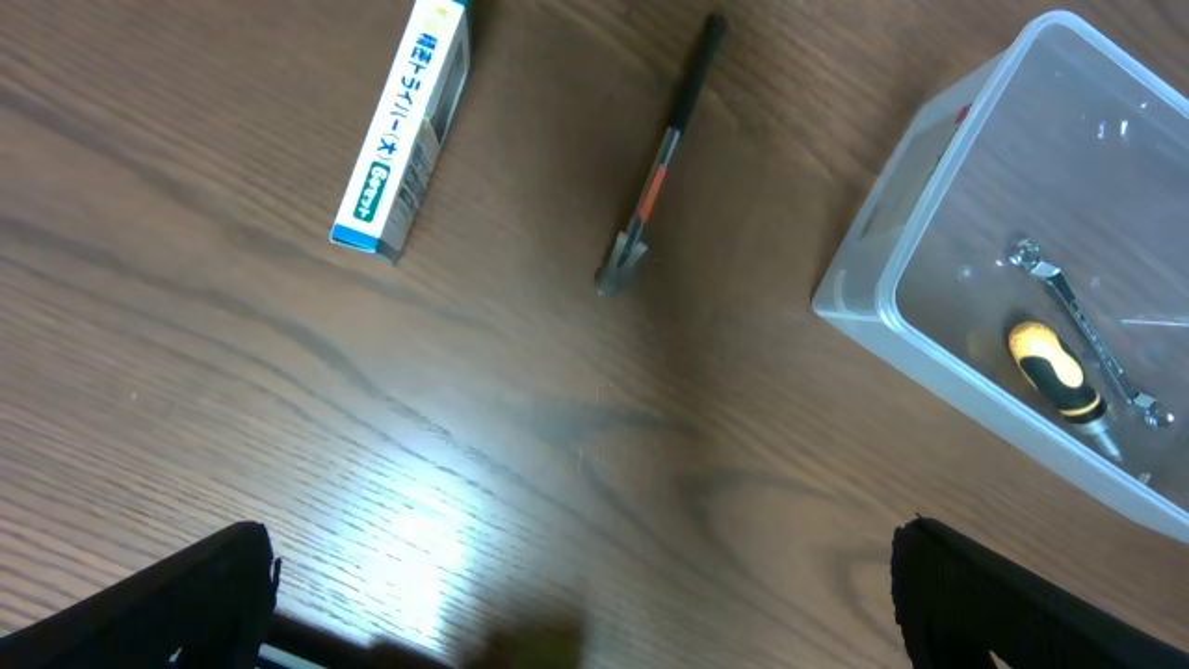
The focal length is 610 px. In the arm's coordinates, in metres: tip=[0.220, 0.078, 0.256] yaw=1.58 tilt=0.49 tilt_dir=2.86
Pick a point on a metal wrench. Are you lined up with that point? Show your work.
Metal wrench: pixel (1026, 257)
Going straight down, the gripper lands at: (527, 397)
Offset right in the picture ≈ 0.334 m
Offset up in the picture ≈ 0.094 m
Picture right, in the arm's axes = (cos(yaw), sin(yaw)) = (cos(1.58), sin(1.58)) = (-0.009, 1.000)
Picture up, in the arm's axes = (-sin(yaw), cos(yaw)) = (-1.000, -0.009)
Move = offset right × picture right + offset up × picture up = 0.334 × (-0.009, 1.000) + 0.094 × (-1.000, -0.009) = (-0.097, 0.333) m
Goal = tip + move = (0.220, 0.078) + (-0.097, 0.333) = (0.123, 0.411) m
Length of the move = √((-0.097)² + 0.333²) = 0.347 m
Lined up (within 0.02 m)? 0.347 ≥ 0.02, so no
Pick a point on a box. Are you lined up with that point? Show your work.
Box: pixel (428, 77)
Going straight down, the gripper lands at: (527, 397)
Offset right in the picture ≈ -0.051 m
Offset up in the picture ≈ 0.154 m
Picture right, in the arm's axes = (cos(yaw), sin(yaw)) = (cos(1.58), sin(1.58)) = (-0.009, 1.000)
Picture up, in the arm's axes = (-sin(yaw), cos(yaw)) = (-1.000, -0.009)
Move = offset right × picture right + offset up × picture up = -0.051 × (-0.009, 1.000) + 0.154 × (-1.000, -0.009) = (-0.154, -0.052) m
Goal = tip + move = (0.220, 0.078) + (-0.154, -0.052) = (0.066, 0.026) m
Length of the move = √((-0.154)² + (-0.052)²) = 0.163 m
Lined up (within 0.02 m)? 0.163 ≥ 0.02, so no
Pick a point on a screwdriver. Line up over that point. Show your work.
Screwdriver: pixel (1046, 361)
Going straight down, the gripper lands at: (527, 397)
Offset right in the picture ≈ 0.329 m
Offset up in the picture ≈ 0.024 m
Picture right, in the arm's axes = (cos(yaw), sin(yaw)) = (cos(1.58), sin(1.58)) = (-0.009, 1.000)
Picture up, in the arm's axes = (-sin(yaw), cos(yaw)) = (-1.000, -0.009)
Move = offset right × picture right + offset up × picture up = 0.329 × (-0.009, 1.000) + 0.024 × (-1.000, -0.009) = (-0.027, 0.329) m
Goal = tip + move = (0.220, 0.078) + (-0.027, 0.329) = (0.193, 0.407) m
Length of the move = √((-0.027)² + 0.329²) = 0.330 m
Lined up before moving (within 0.02 m)? 0.330 ≥ 0.02, so no
